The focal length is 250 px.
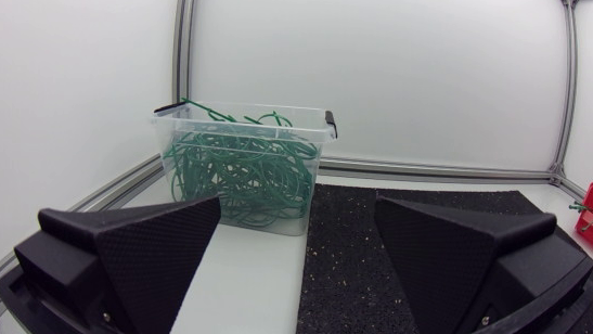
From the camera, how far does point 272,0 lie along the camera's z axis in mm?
516

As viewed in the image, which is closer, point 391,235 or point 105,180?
point 391,235

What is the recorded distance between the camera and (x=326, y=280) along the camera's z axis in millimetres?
279

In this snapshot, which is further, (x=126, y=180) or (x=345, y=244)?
(x=126, y=180)

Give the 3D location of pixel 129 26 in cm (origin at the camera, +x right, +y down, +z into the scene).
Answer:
(-34.4, -27.3, 35.3)

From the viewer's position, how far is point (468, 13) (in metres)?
0.456

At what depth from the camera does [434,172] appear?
0.596 m

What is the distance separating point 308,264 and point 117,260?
0.932 feet

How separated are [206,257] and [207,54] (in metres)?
0.521

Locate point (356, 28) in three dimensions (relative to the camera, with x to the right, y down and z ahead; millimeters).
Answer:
(149, -337, 523)

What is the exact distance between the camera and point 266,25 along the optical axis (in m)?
0.543

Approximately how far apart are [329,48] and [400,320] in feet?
1.877

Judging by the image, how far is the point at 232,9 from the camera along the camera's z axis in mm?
532

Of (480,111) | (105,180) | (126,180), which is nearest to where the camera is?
(105,180)

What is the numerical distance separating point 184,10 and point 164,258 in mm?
660

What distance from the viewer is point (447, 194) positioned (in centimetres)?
49.5

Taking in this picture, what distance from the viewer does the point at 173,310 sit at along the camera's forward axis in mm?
70

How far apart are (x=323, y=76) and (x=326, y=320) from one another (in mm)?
527

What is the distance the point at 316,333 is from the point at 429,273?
0.195 m

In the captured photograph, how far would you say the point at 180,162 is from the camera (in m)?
0.347

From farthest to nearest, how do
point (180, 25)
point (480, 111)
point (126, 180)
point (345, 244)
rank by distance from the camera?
point (480, 111) > point (180, 25) > point (126, 180) > point (345, 244)

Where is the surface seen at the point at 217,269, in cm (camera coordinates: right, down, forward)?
(-10.2, 13.6, 29.1)
